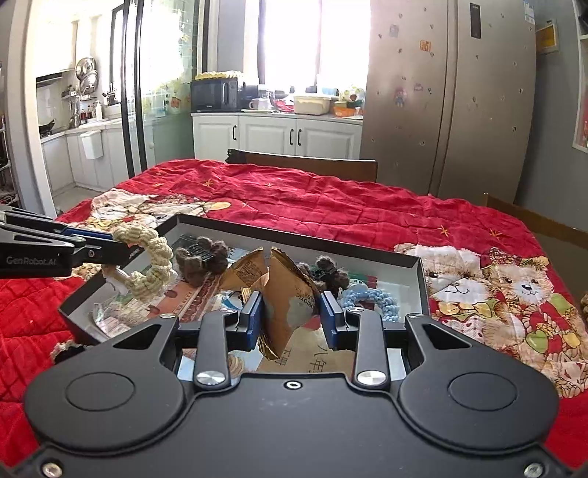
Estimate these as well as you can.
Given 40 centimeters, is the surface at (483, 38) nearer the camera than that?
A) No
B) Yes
A) No
